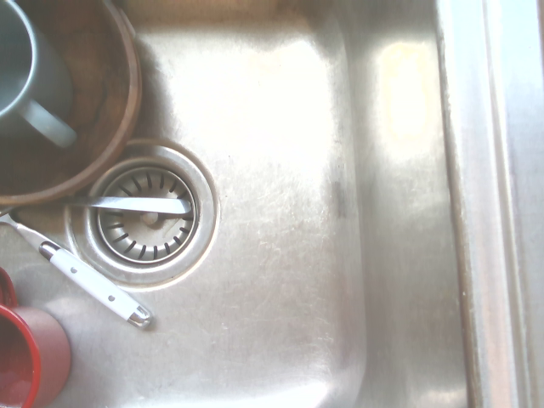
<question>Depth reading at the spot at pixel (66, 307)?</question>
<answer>Close to 0.205 meters.</answer>
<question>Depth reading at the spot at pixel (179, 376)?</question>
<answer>Close to 0.204 meters.</answer>
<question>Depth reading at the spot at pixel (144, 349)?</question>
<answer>Close to 0.204 meters.</answer>
